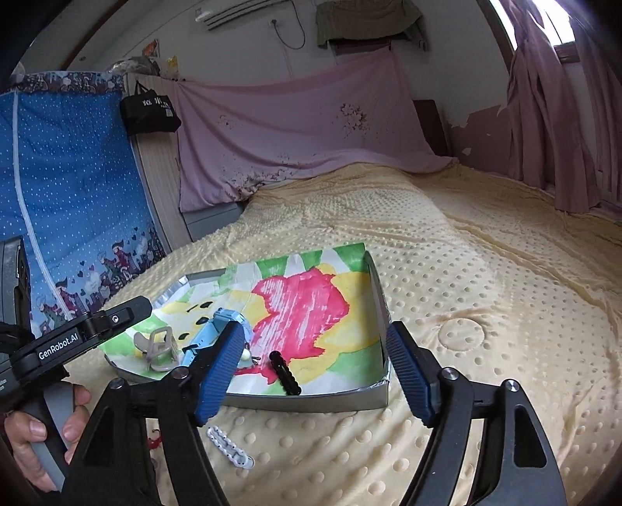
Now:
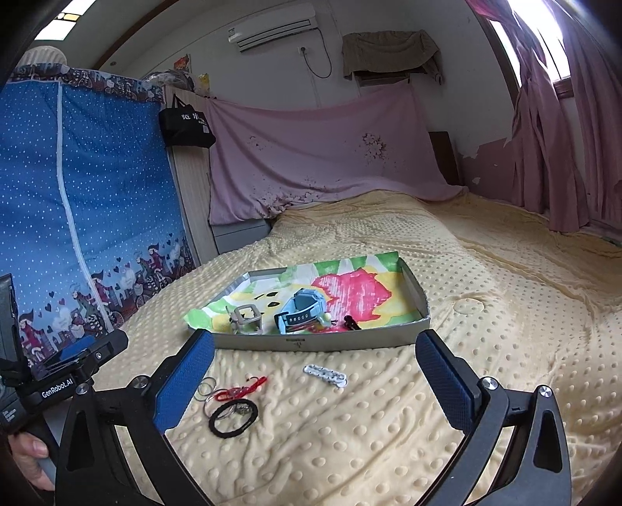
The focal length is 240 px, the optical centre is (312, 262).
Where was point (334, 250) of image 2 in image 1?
[294, 237]
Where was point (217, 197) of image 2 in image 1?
[186, 183]
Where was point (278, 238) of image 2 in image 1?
[241, 224]
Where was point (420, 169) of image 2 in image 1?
[405, 140]
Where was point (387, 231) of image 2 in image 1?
[361, 211]
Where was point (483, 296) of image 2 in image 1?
[484, 315]
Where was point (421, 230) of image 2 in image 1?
[403, 208]
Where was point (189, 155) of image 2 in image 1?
[155, 141]
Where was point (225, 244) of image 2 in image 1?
[198, 231]
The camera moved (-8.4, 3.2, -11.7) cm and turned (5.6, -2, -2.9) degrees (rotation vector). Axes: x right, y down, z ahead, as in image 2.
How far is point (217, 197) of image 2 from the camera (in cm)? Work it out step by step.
In image 1: (186, 183)
Lens distortion: too large to triangulate
Depth by eye ≈ 159.0 cm
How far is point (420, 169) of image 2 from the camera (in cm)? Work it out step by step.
In image 1: (405, 140)
Lens distortion: too large to triangulate
Depth by eye ≈ 156.6 cm
